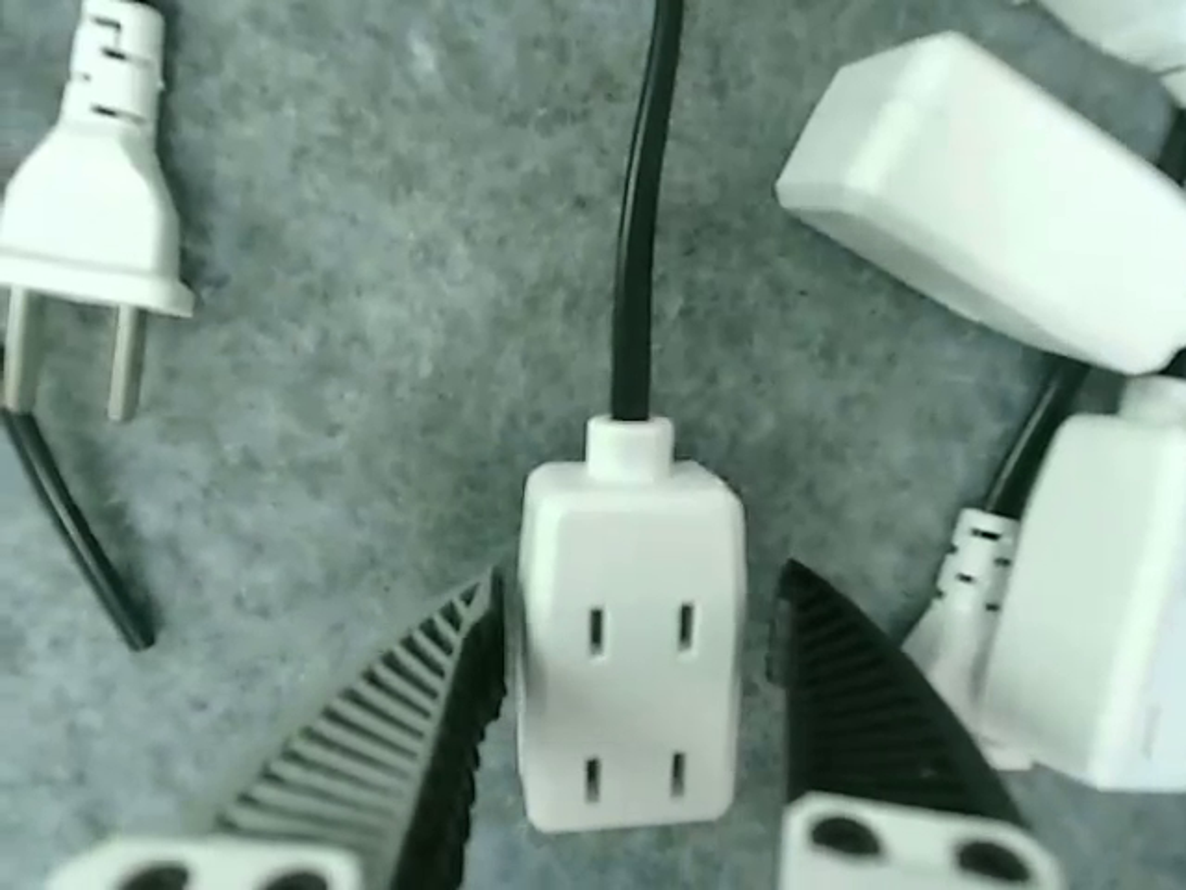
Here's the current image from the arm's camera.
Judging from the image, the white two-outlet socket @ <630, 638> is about 0.056 m long.
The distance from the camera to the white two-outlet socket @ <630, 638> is 0.110 m.
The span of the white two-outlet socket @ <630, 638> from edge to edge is 0.029 m.
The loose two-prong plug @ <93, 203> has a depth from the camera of 0.102 m.
